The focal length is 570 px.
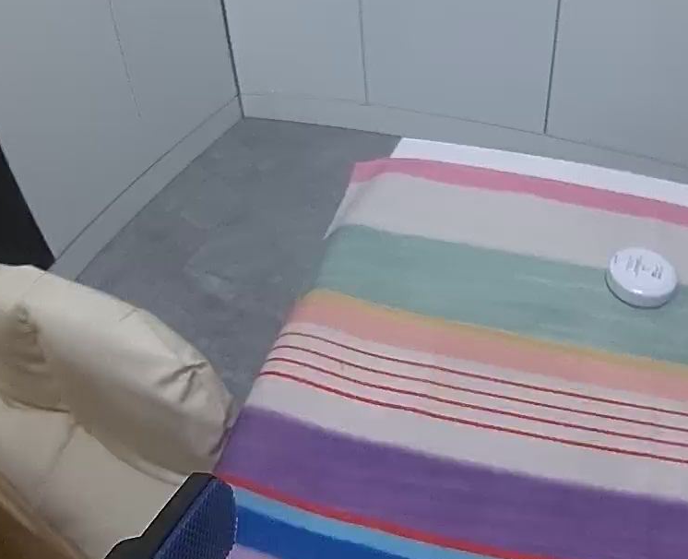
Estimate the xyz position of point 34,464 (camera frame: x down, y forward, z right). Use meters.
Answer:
(0.149, 0.422, -0.277)

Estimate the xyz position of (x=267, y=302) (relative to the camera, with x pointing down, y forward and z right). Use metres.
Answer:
(0.043, 1.113, -0.151)

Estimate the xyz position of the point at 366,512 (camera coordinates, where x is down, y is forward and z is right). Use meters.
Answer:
(0.135, 0.312, 0.009)

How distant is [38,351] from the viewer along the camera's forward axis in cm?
39.7

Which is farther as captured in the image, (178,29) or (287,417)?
(178,29)

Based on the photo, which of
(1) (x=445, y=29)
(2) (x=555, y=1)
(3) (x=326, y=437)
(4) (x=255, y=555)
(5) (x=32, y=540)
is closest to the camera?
(5) (x=32, y=540)

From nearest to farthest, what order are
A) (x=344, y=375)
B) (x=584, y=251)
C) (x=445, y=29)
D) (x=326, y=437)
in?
1. (x=326, y=437)
2. (x=344, y=375)
3. (x=584, y=251)
4. (x=445, y=29)

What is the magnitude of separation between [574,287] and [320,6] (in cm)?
117.1

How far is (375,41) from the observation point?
1.32 meters

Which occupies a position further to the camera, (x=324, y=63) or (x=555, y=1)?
(x=324, y=63)

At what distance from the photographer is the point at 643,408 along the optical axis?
33.0 cm

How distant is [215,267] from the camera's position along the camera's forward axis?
1.21m

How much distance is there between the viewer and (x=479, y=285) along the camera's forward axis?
1.408 feet

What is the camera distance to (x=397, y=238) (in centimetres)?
48.0

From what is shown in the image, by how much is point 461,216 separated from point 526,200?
2.57 inches

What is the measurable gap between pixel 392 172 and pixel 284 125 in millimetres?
1126

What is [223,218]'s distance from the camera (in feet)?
4.36

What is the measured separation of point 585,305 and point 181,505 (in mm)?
372

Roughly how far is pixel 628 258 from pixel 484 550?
258 mm

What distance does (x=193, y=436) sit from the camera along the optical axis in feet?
1.18

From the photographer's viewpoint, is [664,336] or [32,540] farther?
[664,336]

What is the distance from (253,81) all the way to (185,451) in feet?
4.63

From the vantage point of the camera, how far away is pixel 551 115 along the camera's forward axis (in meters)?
1.24
